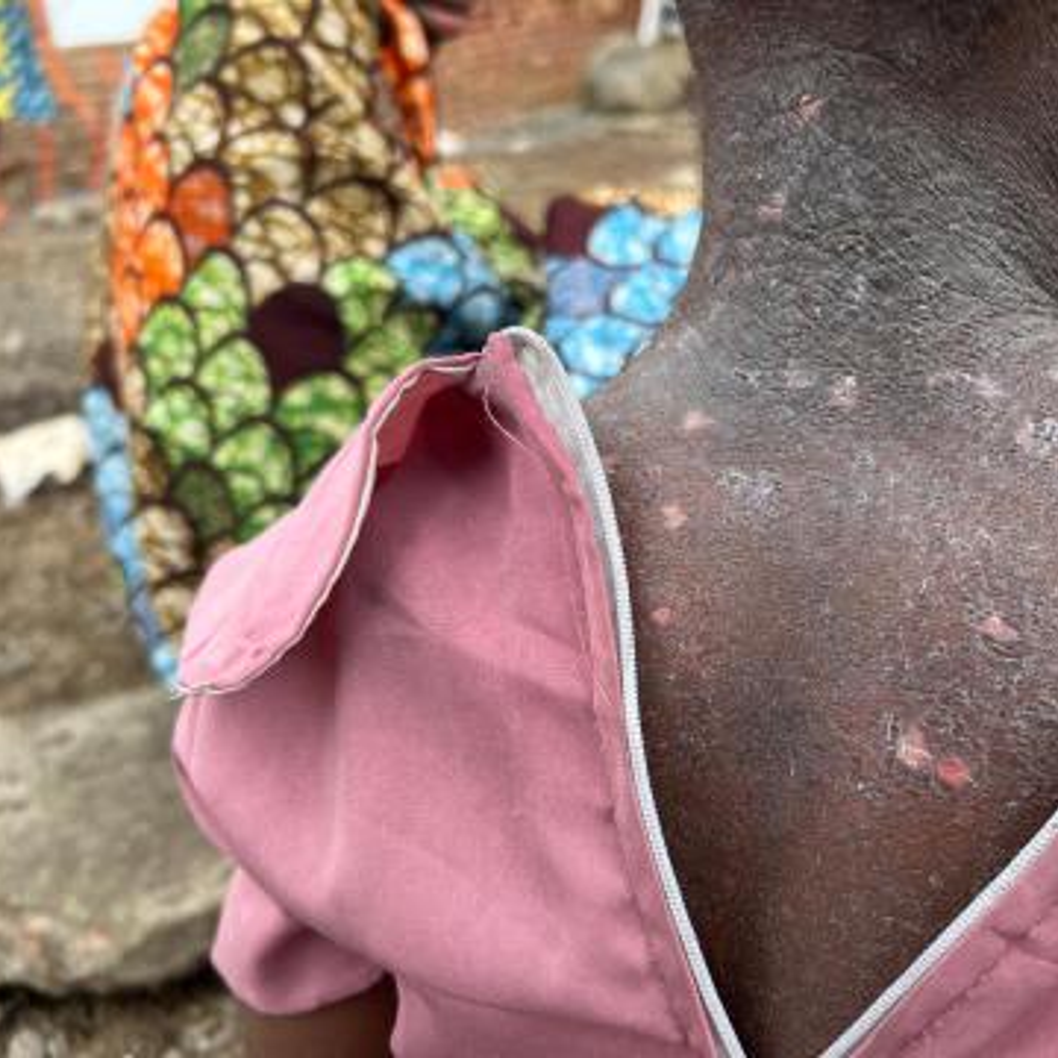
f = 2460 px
range pixel (195,274) to the stone at pixel (639,77) (feet): 8.0
range pixel (327,315) to pixel (956,877) (feet): 3.0
camera-to-stone at pixel (639,77) distance (feet): 14.0
pixel (195,274) z distance from camera (feet): 6.4
